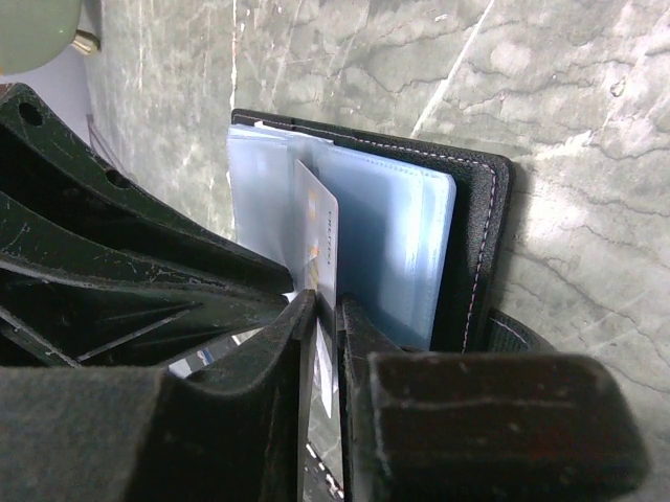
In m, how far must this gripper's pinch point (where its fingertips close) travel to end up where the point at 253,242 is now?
0.07

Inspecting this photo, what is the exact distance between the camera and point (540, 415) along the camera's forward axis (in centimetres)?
3.1

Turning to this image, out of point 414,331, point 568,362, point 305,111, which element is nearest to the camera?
point 568,362

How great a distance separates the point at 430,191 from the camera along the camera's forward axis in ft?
0.36

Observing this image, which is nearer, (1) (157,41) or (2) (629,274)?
(2) (629,274)

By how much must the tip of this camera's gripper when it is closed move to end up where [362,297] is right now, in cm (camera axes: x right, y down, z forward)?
(1.0, 0.0, -0.7)

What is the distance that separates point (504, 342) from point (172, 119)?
289 millimetres

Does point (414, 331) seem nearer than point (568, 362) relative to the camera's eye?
No

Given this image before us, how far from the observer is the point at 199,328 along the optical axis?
17.0 centimetres

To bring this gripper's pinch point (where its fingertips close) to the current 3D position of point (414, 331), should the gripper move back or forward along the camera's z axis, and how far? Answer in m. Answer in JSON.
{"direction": "back", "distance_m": 0.024}

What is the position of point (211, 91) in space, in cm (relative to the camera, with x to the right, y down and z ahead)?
(-7.6, -9.1, 23.8)

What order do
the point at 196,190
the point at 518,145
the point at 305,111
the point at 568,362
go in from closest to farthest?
the point at 568,362
the point at 518,145
the point at 305,111
the point at 196,190

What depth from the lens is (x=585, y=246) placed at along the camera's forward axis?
3.57 inches

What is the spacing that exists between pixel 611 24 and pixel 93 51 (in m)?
0.55

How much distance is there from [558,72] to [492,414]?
0.08 meters

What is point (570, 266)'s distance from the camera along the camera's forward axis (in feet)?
0.31

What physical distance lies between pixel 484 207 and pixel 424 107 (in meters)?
0.04

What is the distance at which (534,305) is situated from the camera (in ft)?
0.34

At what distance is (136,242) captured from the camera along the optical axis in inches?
6.14

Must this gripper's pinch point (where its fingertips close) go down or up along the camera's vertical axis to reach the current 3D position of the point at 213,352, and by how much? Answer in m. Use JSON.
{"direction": "down", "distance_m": 0.072}

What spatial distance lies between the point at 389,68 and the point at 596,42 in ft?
0.19

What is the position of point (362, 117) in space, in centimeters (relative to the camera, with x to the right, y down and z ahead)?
(0.7, -4.4, 14.0)

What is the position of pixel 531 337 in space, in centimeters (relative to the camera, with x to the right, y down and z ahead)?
(4.8, 2.3, 10.5)

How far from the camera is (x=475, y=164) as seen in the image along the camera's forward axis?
102mm

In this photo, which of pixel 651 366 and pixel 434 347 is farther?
pixel 434 347

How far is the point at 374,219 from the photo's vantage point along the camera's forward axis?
13.0 cm
